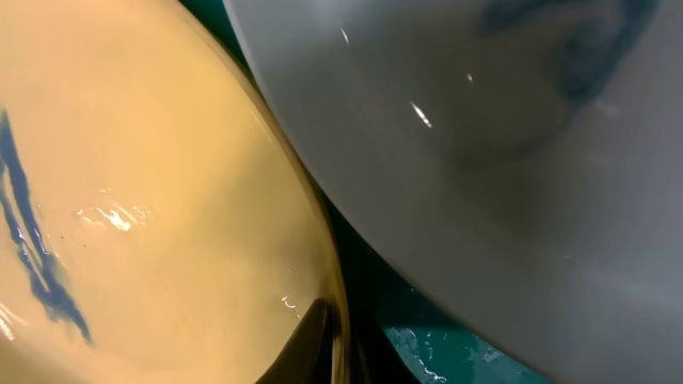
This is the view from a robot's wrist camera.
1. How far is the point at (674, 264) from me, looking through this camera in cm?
7.1
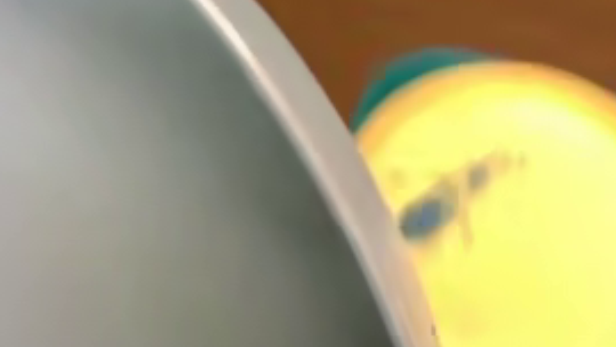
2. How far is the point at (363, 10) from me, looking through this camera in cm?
45.0
